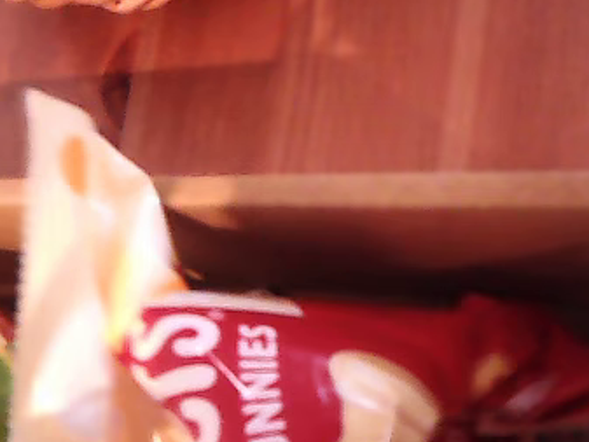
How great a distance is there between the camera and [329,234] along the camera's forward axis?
0.141 metres

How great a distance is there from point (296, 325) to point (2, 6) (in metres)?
0.190

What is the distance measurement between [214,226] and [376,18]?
0.093m

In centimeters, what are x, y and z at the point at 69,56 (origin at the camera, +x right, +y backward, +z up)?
(-6.8, -24.6, 4.9)

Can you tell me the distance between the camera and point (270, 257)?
160mm

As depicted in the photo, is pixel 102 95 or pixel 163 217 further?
pixel 102 95

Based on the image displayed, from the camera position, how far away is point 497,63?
19.6 centimetres

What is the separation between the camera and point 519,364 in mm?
126

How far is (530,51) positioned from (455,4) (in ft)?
0.078

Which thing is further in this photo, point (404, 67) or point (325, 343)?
point (404, 67)

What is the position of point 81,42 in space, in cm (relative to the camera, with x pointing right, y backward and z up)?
(-6.4, -24.6, 5.3)

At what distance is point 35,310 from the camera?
11.3 centimetres

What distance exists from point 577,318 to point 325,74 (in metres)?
0.091

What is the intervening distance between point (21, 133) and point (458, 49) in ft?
0.429

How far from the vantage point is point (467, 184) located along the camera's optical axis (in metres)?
0.120

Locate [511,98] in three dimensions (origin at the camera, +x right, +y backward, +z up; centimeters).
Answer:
(5.2, -19.3, 2.9)

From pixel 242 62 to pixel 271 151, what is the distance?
29 millimetres

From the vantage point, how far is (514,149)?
0.188 meters

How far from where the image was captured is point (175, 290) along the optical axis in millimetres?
123

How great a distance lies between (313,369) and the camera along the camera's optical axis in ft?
0.364
